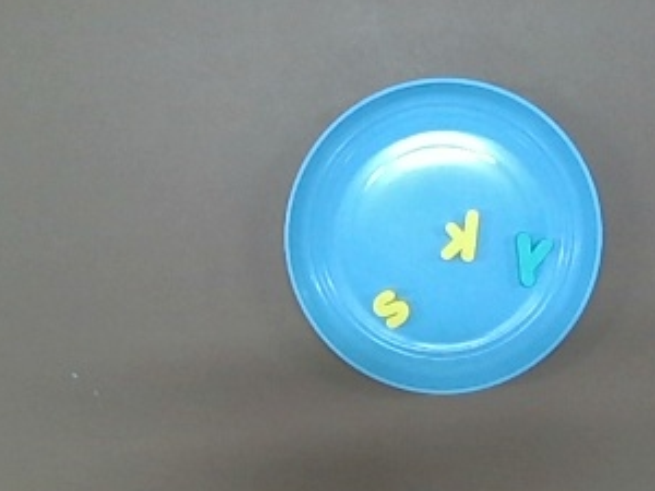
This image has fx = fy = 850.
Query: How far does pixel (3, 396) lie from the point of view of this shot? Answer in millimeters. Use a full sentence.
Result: The depth of pixel (3, 396) is 580 mm.
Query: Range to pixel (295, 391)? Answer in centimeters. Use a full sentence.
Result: The depth of pixel (295, 391) is 56.4 cm.
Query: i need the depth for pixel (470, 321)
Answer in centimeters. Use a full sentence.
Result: Pixel (470, 321) has a depth from the camera of 54.4 cm.
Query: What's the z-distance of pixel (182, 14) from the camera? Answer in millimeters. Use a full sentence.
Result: Pixel (182, 14) appears at a camera distance of 549 mm.
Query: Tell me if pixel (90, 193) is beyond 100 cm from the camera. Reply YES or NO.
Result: NO
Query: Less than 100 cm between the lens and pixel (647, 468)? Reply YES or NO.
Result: YES
